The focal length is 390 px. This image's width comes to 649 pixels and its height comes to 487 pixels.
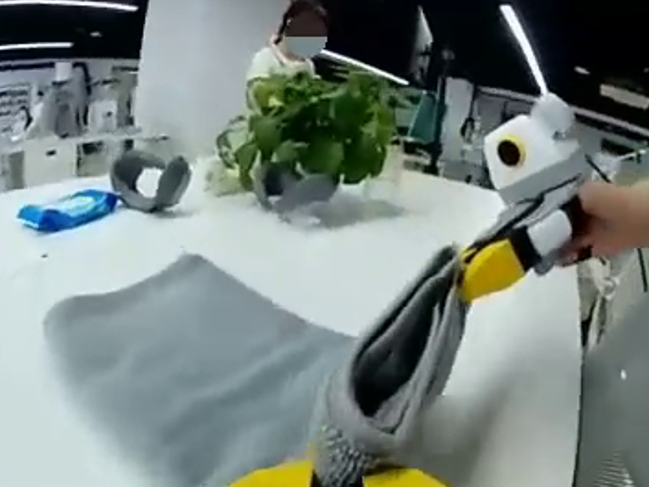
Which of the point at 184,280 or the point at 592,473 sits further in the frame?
the point at 184,280

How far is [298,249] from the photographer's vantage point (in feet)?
1.796

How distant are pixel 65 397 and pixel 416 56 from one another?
221.5 cm

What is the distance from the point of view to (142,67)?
11.215 ft

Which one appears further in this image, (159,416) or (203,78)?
(203,78)

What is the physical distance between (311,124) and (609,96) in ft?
18.455

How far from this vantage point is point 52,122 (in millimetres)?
2633

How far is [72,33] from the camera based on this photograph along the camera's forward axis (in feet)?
13.950

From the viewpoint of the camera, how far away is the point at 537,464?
195 millimetres

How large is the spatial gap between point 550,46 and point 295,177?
4.838 metres

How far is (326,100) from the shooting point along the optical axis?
2.303 ft

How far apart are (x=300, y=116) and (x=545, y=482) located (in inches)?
27.01

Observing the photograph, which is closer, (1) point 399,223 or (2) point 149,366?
(2) point 149,366

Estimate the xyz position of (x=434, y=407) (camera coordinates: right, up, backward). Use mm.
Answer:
(77, -114, -249)

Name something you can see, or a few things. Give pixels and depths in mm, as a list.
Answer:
- grey towel [190,361]: 267 mm

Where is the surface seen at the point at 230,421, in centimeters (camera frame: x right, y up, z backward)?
(-5.9, -10.7, -21.5)

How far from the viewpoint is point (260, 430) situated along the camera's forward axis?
21.1 centimetres

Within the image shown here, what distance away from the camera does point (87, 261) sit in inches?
16.42
